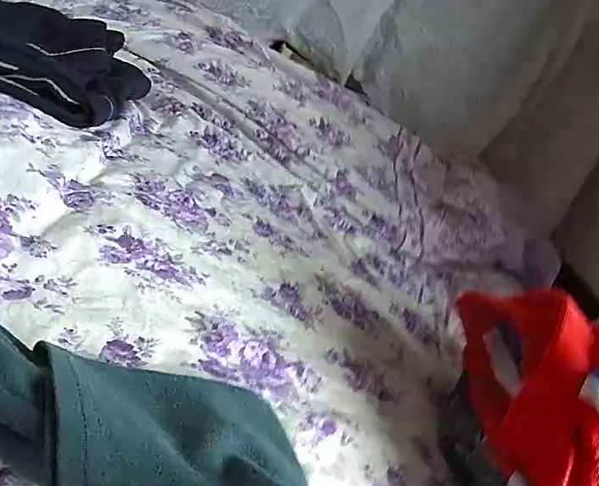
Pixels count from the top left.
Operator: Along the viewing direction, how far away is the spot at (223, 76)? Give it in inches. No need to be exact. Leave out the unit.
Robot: 25
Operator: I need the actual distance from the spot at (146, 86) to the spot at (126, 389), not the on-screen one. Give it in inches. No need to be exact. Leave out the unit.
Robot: 18
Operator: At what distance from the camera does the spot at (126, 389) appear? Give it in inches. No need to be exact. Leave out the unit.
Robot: 7
